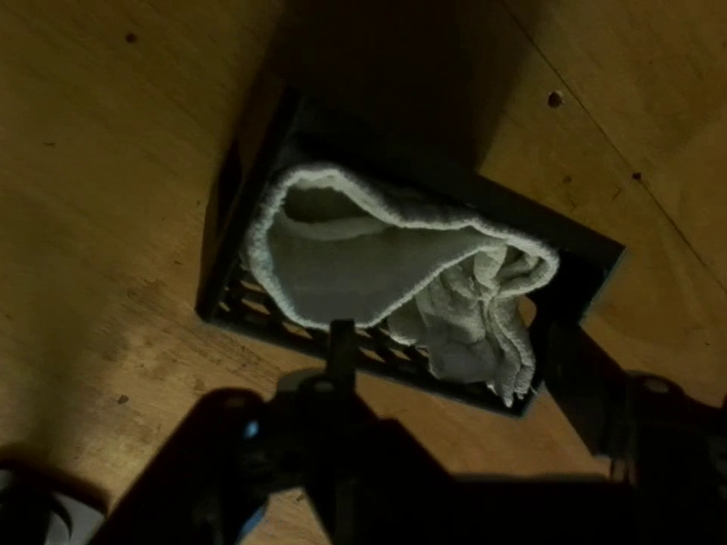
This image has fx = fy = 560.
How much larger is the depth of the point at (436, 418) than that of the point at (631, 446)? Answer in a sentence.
Relative to the point at (631, 446), the point at (436, 418) is further back by 280 millimetres.
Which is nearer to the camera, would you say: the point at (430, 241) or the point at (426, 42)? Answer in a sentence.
Comparing how far the point at (430, 241) and the point at (426, 42) are from the camera, the nearer is the point at (430, 241).
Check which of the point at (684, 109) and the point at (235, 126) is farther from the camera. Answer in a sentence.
Between the point at (684, 109) and the point at (235, 126), the greater distance from the camera belongs to the point at (684, 109).
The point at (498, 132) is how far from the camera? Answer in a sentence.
Looking through the camera, the point at (498, 132) is about 310 millimetres away.
